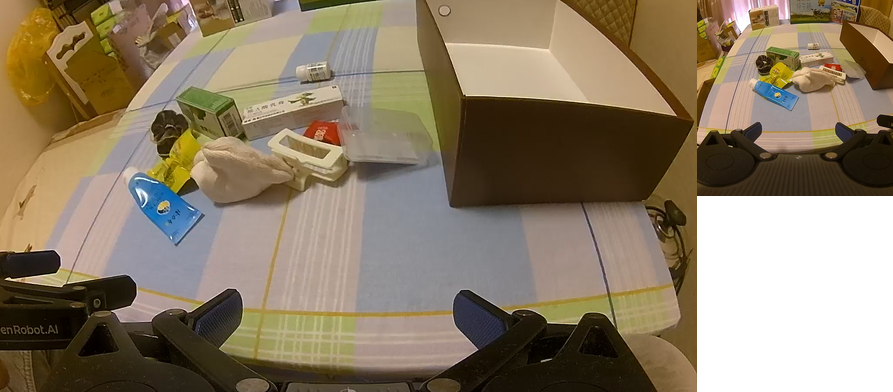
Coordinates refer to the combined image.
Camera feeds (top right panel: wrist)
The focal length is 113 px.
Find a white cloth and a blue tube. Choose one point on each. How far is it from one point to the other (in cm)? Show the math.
White cloth: pixel (812, 79), depth ≈ 27.2 cm
Blue tube: pixel (775, 94), depth ≈ 28.7 cm
Gap across the image ≈ 9.9 cm
Depth gap = 28.7 − 27.2 = 1.5 cm
Distance = √(gap across the image² + depth gap²) = √(9.9² + 1.5²) = 10.0 cm
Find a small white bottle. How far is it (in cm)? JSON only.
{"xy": [813, 46], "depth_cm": 42.7}
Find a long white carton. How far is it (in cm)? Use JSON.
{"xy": [815, 59], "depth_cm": 35.9}
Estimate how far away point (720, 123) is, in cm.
24.6
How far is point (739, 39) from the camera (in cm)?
53.3
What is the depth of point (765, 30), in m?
0.576
